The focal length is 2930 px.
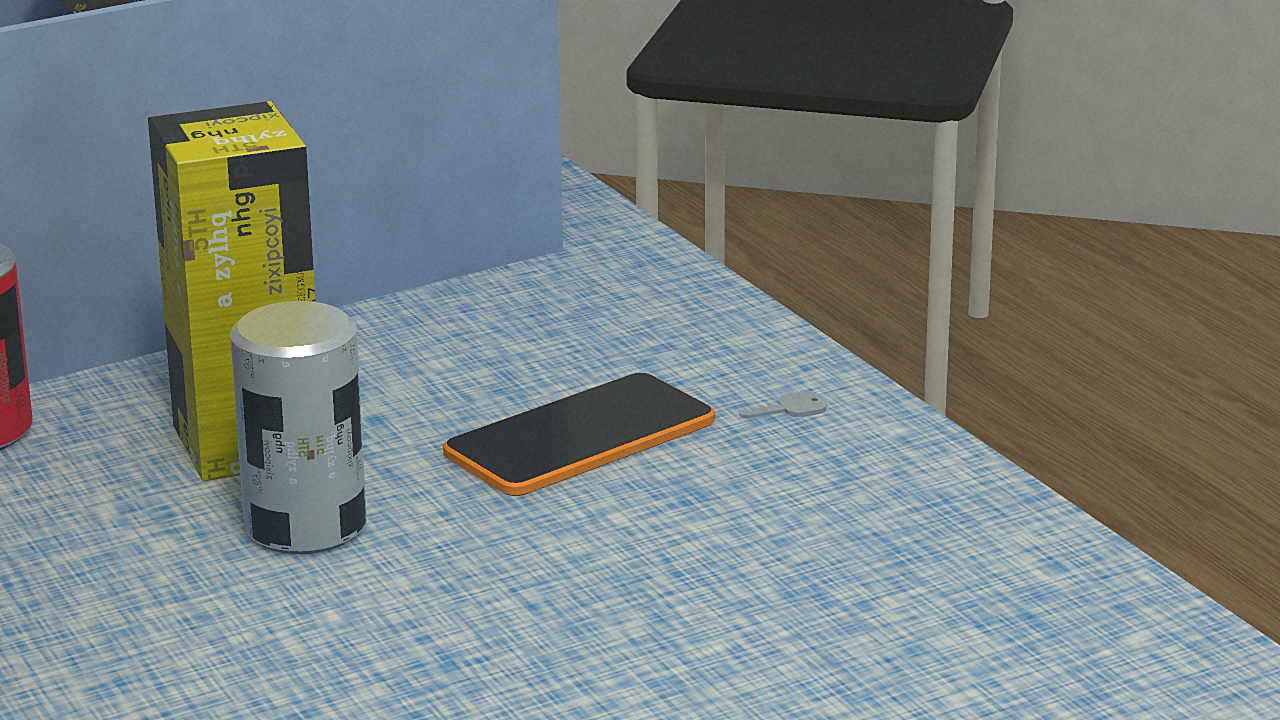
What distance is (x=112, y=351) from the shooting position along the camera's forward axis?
1.776 metres

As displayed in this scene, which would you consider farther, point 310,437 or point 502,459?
point 502,459

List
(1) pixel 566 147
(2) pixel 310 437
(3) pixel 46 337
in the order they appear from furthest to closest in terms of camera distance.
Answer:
(1) pixel 566 147 > (3) pixel 46 337 > (2) pixel 310 437

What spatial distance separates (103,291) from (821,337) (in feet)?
1.434

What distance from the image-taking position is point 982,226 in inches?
158.84

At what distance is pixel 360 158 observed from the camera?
1.820 metres

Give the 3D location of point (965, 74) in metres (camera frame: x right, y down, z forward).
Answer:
(0.405, -0.355, 3.648)

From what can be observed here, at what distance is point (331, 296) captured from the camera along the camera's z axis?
72.68 inches

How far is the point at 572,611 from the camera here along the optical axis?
150.6 centimetres

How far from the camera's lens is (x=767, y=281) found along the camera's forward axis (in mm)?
4213

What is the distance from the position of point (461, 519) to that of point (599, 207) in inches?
17.68

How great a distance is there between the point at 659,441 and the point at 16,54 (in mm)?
428

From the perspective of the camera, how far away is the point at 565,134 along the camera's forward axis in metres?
4.580

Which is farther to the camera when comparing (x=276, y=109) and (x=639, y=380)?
(x=639, y=380)

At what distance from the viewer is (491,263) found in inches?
74.93

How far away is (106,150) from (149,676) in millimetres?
397

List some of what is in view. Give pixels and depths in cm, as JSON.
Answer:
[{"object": "can", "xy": [299, 426], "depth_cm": 152.6}, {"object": "box", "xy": [224, 254], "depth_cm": 158.6}]

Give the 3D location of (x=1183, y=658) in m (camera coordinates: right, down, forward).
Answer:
(0.271, 0.149, 1.461)
